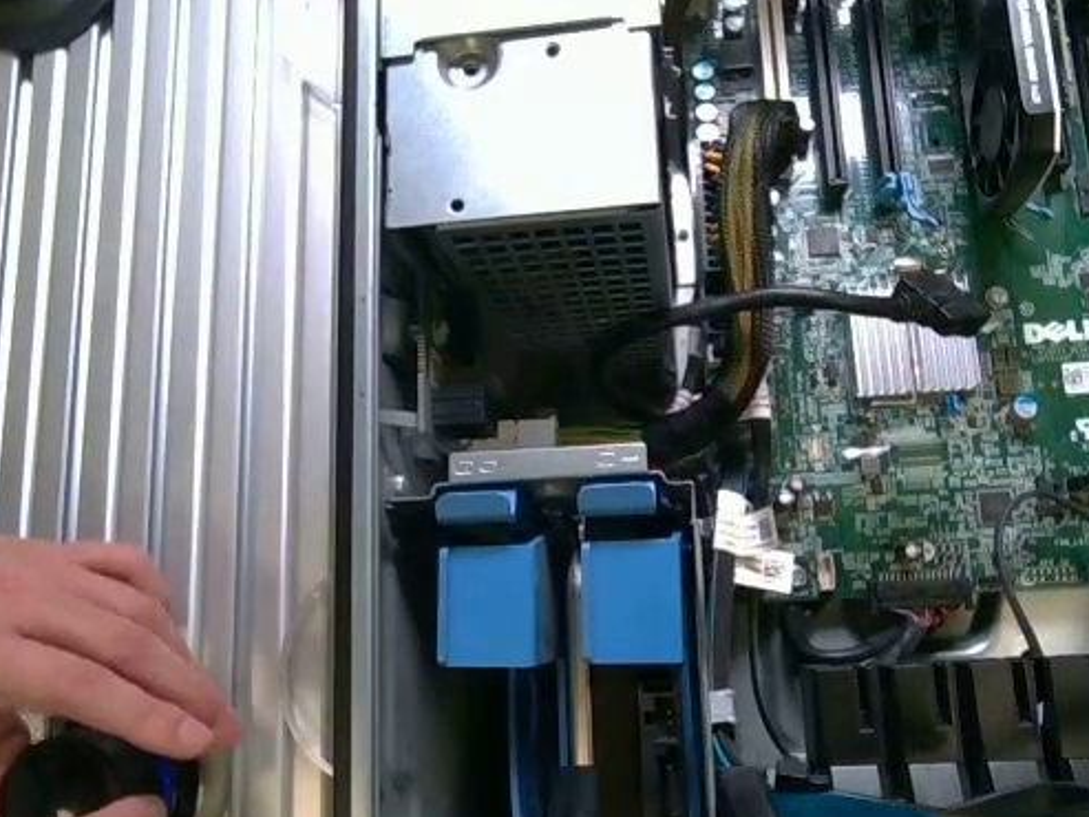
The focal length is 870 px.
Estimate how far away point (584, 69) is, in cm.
20.0
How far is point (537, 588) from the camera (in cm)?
19.1
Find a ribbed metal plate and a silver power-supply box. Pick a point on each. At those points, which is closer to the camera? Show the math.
Ribbed metal plate: pixel (149, 374), depth ≈ 39.2 cm
Silver power-supply box: pixel (522, 104), depth ≈ 20.0 cm
Depths: 20.0 < 39.2
Answer: silver power-supply box
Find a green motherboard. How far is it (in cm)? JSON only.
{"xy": [911, 440], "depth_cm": 32.1}
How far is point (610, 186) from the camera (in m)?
0.19
